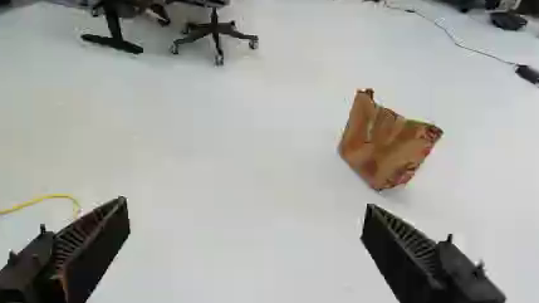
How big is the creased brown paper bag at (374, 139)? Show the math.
True size ≈ 33.8 cm
Endpoints: (347, 124), (419, 165)
Size in pixels = sqrt((419 - 347)^2 + (165 - 124)^2) = 83 px
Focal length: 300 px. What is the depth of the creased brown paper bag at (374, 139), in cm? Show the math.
Depth = focal length * true size / size in pixels = 300 * 33.8 / 83 = 122.2 cm
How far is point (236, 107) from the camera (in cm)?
176.2
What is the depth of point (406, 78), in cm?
208.1
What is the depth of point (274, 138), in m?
1.553
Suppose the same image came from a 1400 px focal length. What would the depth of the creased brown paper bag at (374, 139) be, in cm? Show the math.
Depth = focal length * true size / size in pixels = 1400 * 33.8 / 83 = 570.1 cm
